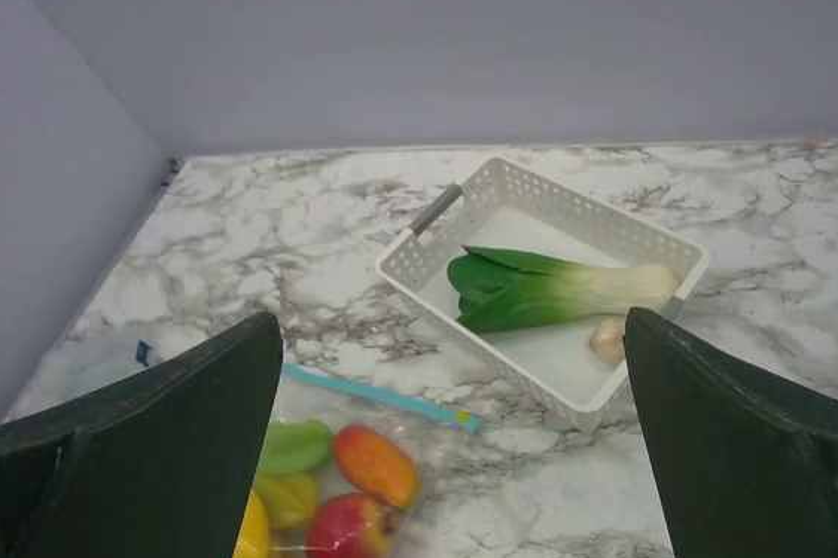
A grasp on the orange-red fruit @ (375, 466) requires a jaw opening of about 4.9 centimeters.
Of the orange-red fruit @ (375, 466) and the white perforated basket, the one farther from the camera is the white perforated basket.
